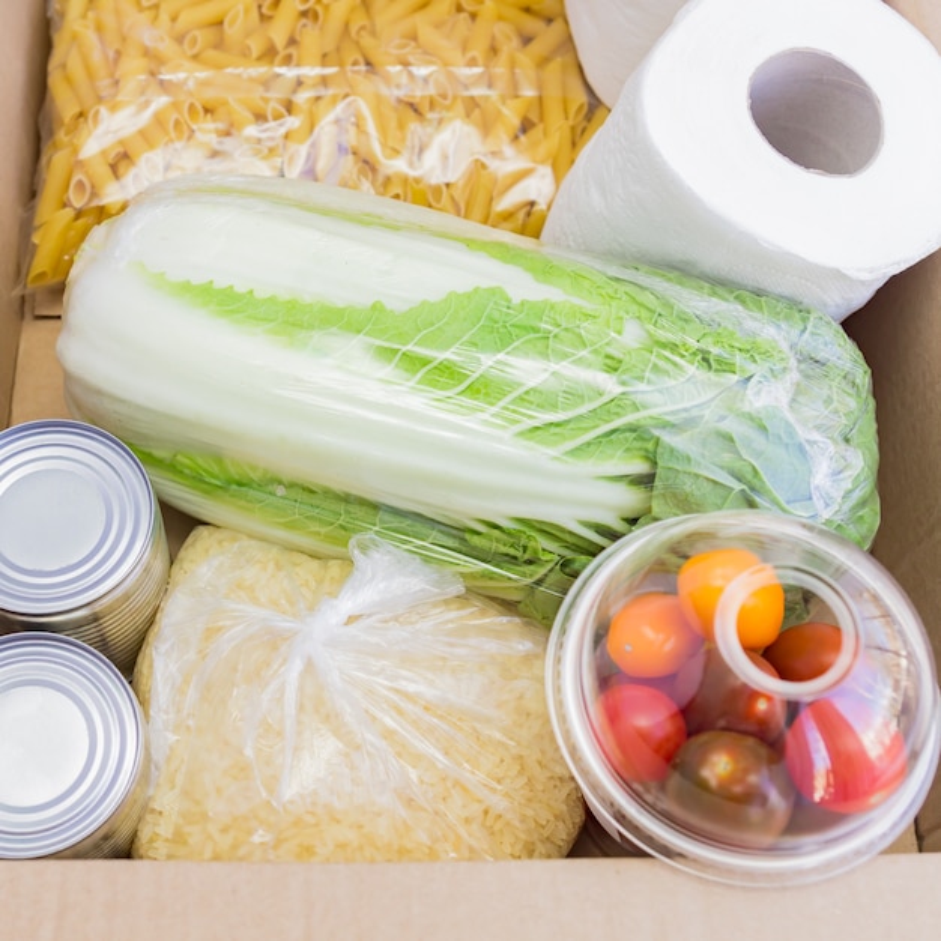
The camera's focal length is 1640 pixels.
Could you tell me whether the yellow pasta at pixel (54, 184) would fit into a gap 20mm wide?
Yes.

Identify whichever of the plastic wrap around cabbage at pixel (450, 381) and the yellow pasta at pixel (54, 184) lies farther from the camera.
The yellow pasta.

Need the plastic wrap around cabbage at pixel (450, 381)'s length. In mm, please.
~274mm.

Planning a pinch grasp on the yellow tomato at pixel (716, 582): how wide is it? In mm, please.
~28mm.

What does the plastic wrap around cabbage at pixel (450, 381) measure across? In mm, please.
~111mm.

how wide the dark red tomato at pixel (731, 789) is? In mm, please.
~32mm.

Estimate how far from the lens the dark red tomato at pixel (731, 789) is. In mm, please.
~473mm.

